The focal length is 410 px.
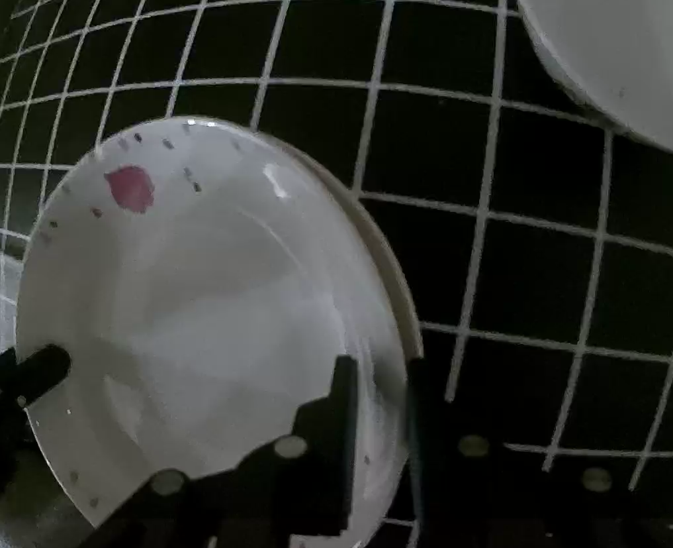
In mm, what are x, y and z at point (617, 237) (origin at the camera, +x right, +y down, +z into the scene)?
(124, -16, 149)

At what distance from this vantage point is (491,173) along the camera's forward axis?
164mm

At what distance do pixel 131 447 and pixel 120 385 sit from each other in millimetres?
27

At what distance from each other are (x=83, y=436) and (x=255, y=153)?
134 mm

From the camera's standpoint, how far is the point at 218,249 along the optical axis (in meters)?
0.139

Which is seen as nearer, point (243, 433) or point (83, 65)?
point (243, 433)

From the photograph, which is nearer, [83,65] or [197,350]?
[197,350]

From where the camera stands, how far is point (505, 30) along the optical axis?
6.25 inches

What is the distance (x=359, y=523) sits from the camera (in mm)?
103

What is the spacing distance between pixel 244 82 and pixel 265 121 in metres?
0.028

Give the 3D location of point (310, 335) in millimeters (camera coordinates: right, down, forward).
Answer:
(-9, 20, 133)

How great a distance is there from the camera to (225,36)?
7.66 inches

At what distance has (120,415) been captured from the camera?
0.490 feet

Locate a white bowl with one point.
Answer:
(640,33)

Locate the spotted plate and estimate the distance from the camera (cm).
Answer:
(196,297), 14.5 cm

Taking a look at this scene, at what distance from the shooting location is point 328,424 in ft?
0.284

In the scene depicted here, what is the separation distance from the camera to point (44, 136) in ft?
0.758

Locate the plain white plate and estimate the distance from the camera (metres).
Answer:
(399, 291), 0.102 metres

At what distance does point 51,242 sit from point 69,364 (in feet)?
0.171

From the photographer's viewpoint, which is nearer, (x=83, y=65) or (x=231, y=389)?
(x=231, y=389)
